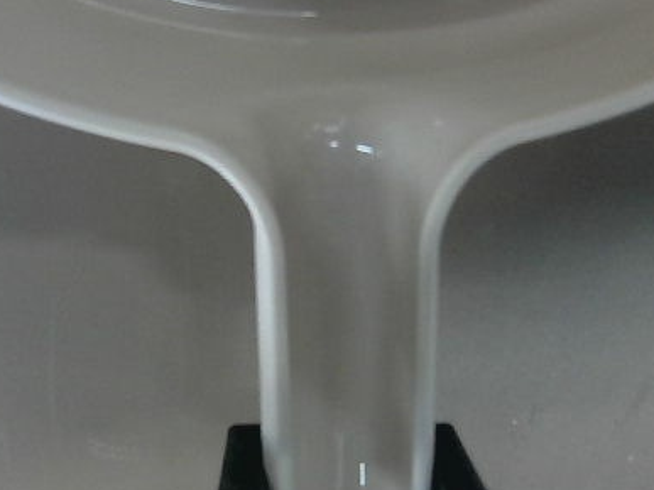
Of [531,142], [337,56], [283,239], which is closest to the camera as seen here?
[283,239]

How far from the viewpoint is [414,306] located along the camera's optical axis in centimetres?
15.1

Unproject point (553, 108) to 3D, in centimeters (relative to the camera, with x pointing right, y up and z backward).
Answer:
(3.9, 2.3, -13.8)

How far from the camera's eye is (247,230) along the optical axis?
201mm

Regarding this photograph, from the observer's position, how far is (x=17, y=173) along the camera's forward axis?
188mm

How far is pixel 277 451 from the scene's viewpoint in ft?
0.47

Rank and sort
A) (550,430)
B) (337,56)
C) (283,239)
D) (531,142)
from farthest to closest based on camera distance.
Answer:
(550,430) → (531,142) → (337,56) → (283,239)

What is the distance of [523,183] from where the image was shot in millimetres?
204

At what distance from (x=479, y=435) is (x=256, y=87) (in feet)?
0.42

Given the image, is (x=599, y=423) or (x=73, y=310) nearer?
(x=73, y=310)

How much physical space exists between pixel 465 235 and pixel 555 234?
2.4 centimetres

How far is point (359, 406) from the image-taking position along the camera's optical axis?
0.511 ft

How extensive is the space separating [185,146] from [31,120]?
0.06m

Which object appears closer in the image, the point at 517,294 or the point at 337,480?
the point at 337,480

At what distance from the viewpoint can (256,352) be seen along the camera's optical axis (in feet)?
0.71

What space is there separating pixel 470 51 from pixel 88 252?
10.4 cm

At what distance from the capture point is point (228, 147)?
145 millimetres

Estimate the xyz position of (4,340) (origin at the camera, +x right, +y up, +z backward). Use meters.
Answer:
(-0.086, -0.025, -0.206)

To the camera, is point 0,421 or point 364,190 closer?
point 364,190

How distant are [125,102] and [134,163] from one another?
44 mm

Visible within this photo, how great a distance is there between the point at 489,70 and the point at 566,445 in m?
0.13

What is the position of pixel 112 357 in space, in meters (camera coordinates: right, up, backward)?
(-0.058, -0.031, -0.211)

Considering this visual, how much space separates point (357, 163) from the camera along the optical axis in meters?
0.15
